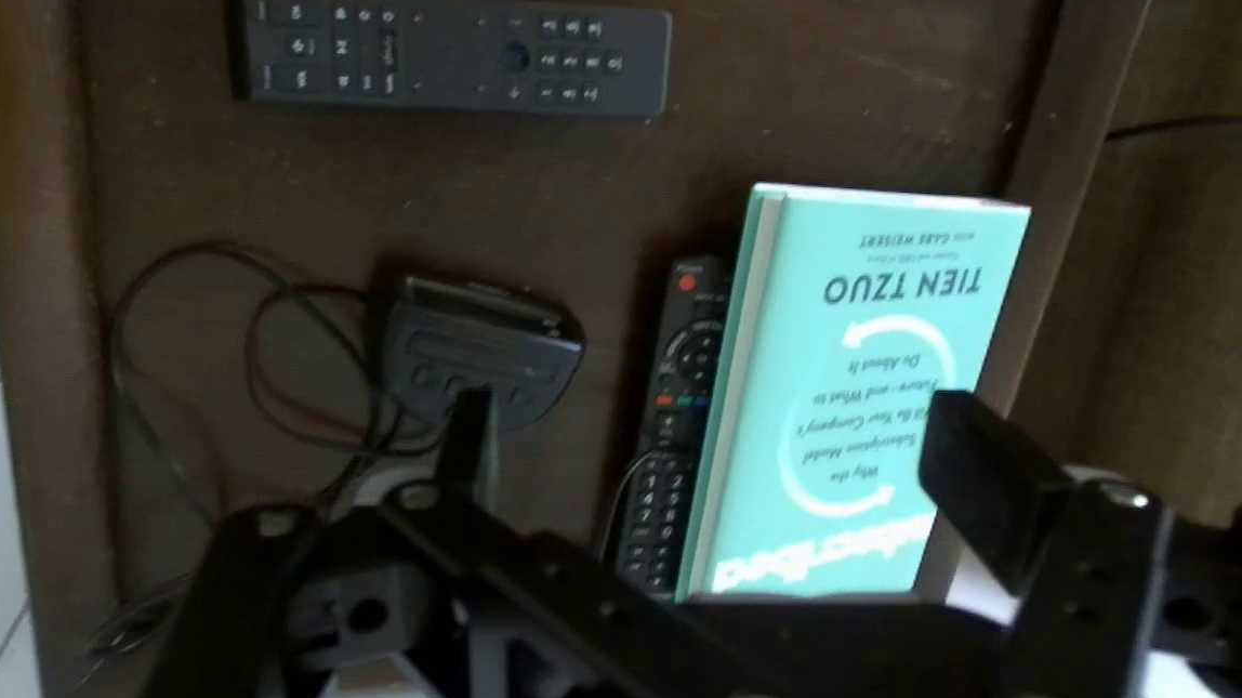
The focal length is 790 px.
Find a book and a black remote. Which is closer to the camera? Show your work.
Book: at (874, 271), depth ≈ 38.3 cm
Black remote: at (369, 49), depth ≈ 31.5 cm
Compare the depths: 31.5 < 38.3
Closer: black remote
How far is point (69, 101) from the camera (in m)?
0.30
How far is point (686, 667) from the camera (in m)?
0.07
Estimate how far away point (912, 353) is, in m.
0.41
